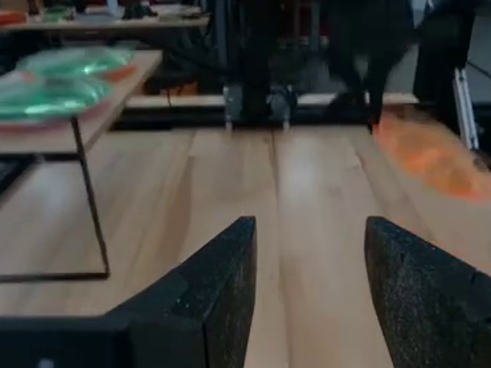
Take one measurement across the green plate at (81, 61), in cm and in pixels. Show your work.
Real span: about 15.5 cm
Edges: (20, 61), (131, 61)
Apparent span = 131 - 20 = 111 px
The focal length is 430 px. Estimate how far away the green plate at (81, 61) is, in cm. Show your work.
Depth = focal length * real span / apparent span = 430 * 15.5 / 111 = 60.0 cm
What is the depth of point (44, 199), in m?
0.587
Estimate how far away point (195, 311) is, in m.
0.061
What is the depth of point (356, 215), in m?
0.558
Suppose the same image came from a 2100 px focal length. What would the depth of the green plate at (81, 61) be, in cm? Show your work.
Depth = focal length * real span / apparent span = 2100 * 15.5 / 111 = 293.2 cm
